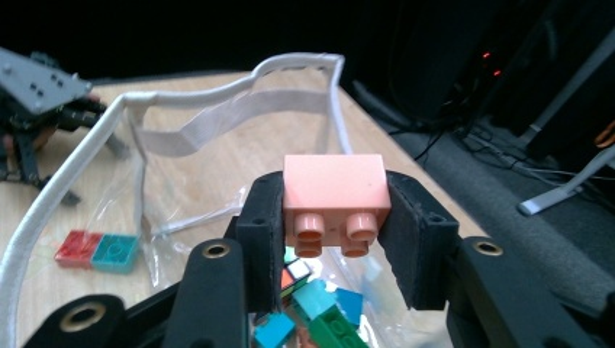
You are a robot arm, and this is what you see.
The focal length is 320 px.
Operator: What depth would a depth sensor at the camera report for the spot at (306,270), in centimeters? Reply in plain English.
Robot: 28.9 centimeters from the camera.
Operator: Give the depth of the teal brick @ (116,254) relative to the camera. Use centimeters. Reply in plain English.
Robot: 30.0 centimeters from the camera.
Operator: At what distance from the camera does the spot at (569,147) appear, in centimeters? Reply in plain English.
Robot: Around 170.9 centimeters.
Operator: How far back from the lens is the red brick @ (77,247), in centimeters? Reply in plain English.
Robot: The red brick @ (77,247) sits about 29.9 centimeters away.
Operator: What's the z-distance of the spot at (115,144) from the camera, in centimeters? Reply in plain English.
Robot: About 39.2 centimeters.
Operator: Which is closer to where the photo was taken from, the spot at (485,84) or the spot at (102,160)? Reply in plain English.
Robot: The nearer one is the spot at (102,160).
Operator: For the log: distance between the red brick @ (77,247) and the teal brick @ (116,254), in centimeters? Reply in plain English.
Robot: Approximately 3.8 centimeters.
